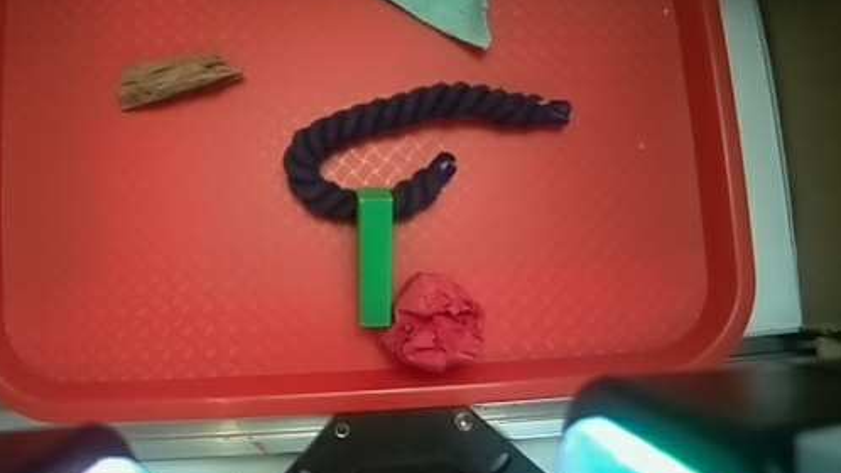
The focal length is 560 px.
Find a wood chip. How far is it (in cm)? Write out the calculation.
Position in the image: (178, 81)
Endpoints: (119, 91), (229, 64)
Apparent size = √((229 − 119)² + (91 − 64)²) = 113 px
Actual size ≈ 5.9 cm
Depth = focal length × actual size ÷ apparent size = 560 × 5.9 ÷ 113 = 29.2 cm
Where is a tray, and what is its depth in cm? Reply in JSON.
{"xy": [56, 289], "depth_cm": 28.4}
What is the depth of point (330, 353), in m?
0.28
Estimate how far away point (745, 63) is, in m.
0.30
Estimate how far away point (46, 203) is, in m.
0.29
